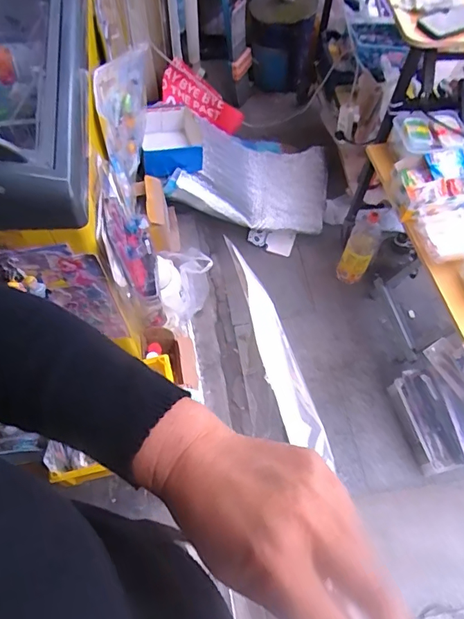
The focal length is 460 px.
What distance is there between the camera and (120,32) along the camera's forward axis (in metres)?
1.340

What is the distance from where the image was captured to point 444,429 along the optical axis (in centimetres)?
124.6

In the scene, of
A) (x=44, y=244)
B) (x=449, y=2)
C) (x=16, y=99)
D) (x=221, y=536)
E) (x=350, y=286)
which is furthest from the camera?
(x=350, y=286)

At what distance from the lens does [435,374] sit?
1312mm

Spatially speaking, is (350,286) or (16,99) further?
(350,286)

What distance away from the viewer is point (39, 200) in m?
0.662

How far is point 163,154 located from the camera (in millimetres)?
1438

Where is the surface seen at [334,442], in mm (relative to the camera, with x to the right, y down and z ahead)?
(270, 350, 1197)

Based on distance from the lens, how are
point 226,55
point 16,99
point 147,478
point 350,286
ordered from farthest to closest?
point 226,55, point 350,286, point 16,99, point 147,478

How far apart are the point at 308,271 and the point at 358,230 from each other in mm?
266

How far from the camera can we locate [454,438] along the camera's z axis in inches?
48.17

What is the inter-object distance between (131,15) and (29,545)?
1.609m

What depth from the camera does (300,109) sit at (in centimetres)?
174.1

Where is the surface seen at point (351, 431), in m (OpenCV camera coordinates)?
(0.345, 0.351, 1.317)

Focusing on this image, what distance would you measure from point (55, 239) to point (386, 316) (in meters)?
1.116

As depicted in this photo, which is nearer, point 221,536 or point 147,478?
point 221,536

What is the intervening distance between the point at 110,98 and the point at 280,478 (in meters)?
0.994

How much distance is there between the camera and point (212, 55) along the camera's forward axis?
5.938 feet

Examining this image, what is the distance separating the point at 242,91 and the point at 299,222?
780 mm

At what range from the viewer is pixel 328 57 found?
5.775 ft

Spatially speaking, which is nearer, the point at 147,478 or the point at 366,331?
the point at 147,478

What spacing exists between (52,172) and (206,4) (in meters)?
1.546

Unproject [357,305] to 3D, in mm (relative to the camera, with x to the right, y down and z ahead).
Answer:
(419, -13, 1530)
